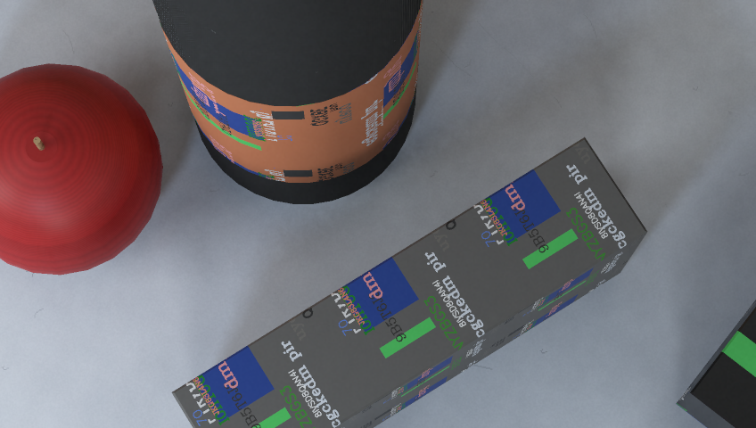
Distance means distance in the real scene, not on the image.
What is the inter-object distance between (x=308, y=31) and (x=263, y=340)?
0.163m

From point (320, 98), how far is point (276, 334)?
0.327 feet

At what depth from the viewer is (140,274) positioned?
2.679ft

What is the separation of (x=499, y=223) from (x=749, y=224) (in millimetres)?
135

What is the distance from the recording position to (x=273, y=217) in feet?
2.694

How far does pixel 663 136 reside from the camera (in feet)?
2.714

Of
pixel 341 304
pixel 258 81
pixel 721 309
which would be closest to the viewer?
pixel 258 81

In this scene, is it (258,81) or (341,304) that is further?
(341,304)

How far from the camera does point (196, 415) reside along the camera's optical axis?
2.361 ft

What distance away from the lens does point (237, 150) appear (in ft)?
2.475

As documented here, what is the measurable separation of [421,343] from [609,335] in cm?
11.5

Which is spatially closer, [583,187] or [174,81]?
[583,187]

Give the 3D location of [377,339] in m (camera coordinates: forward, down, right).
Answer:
(0.725, 0.043, 0.000)

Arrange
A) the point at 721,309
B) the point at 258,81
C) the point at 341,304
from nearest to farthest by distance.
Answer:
1. the point at 258,81
2. the point at 341,304
3. the point at 721,309

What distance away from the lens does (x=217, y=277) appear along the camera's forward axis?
816 mm

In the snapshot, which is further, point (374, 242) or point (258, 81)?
point (374, 242)

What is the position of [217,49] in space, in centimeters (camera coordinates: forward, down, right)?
(61.9, -4.8, -4.7)

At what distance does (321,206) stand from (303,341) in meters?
0.108

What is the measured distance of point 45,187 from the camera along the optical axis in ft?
2.463

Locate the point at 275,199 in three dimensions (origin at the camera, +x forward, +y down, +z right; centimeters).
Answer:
(81.9, -0.6, -4.0)

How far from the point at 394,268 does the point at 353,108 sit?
66 mm

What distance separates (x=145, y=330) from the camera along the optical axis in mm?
812

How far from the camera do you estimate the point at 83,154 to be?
2.471 ft
